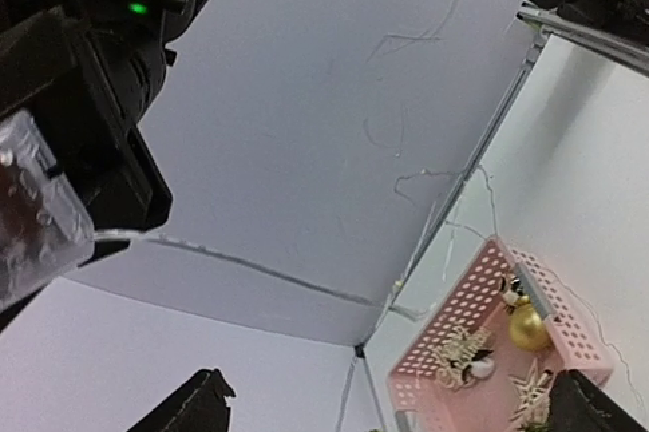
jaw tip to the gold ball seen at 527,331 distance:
430 mm
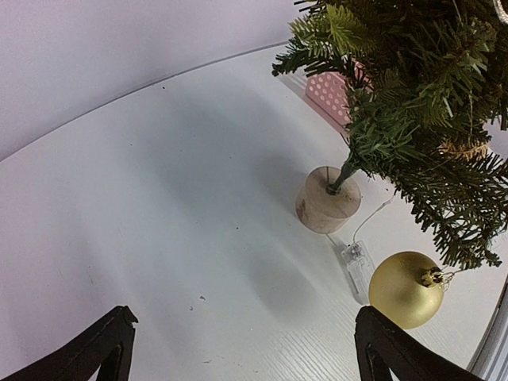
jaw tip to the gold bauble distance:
105 mm
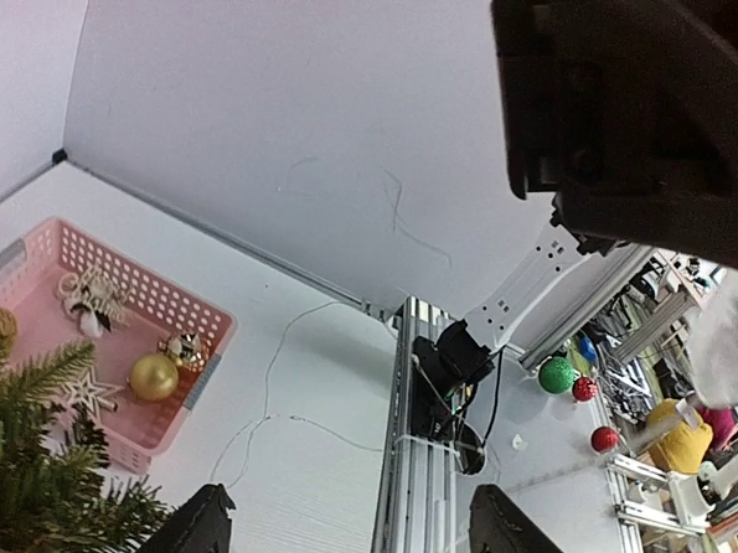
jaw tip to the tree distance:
113 mm
